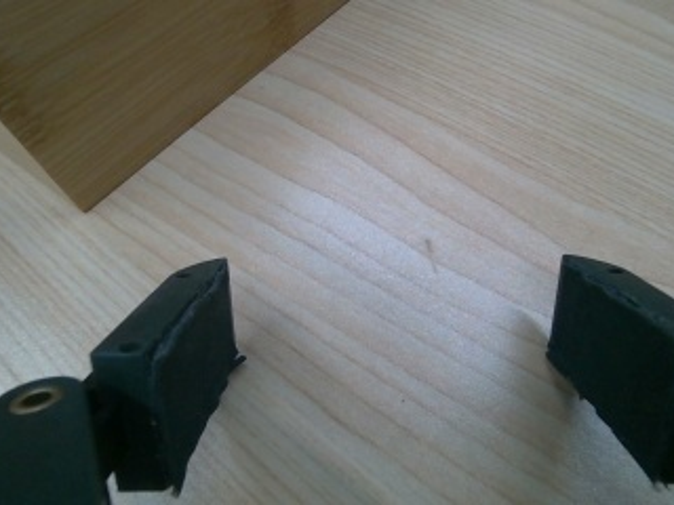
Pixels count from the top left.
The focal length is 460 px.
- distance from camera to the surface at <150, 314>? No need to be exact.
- About 68 mm.
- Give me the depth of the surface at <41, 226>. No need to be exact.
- About 123 mm.
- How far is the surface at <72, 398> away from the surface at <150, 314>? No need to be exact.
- About 15 mm.
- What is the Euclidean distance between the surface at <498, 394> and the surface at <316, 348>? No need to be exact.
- About 41 mm.
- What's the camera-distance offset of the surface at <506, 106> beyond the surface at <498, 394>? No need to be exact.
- About 43 mm.
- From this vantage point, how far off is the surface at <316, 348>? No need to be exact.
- About 103 mm.
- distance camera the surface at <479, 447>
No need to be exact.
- About 92 mm.
